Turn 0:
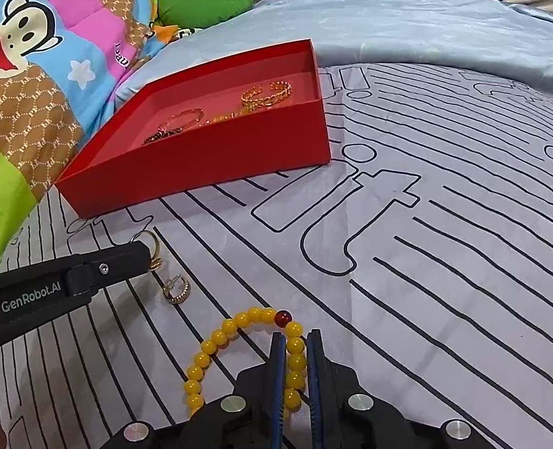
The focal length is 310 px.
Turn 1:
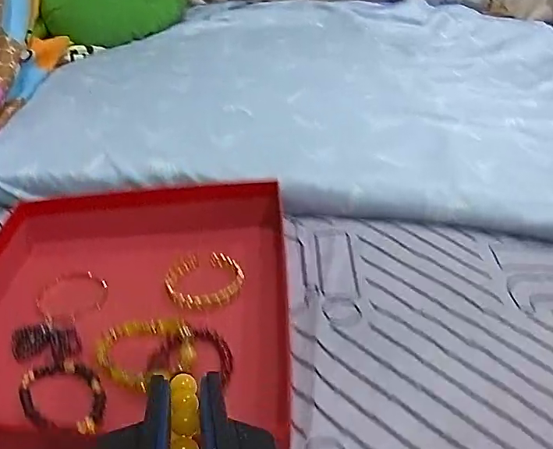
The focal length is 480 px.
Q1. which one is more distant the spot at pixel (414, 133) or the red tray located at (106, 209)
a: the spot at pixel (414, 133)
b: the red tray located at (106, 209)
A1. a

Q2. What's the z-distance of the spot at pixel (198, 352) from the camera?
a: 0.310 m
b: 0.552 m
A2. a

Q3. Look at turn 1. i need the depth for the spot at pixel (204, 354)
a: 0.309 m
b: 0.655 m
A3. a

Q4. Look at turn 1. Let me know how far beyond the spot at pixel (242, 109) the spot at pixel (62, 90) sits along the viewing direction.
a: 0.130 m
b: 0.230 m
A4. a

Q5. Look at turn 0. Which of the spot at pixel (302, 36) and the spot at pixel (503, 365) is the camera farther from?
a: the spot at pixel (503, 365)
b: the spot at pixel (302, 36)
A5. b

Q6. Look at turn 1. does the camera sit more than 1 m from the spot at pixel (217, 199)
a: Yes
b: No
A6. b

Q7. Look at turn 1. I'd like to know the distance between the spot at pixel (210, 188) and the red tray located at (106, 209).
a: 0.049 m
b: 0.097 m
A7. b

